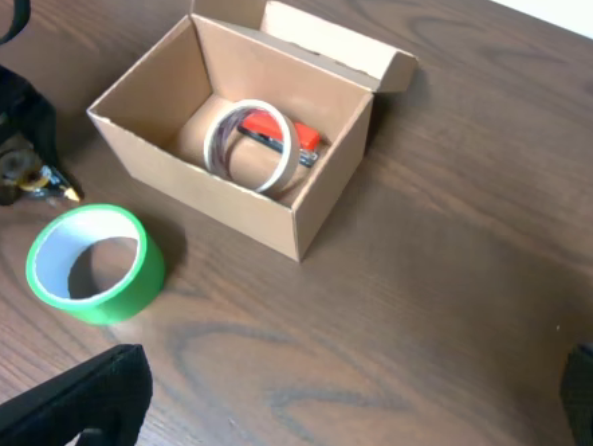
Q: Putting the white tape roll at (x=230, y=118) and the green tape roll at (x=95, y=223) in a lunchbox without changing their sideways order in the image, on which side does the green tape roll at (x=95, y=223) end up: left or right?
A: left
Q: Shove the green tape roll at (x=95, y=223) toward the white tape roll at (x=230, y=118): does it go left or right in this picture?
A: right
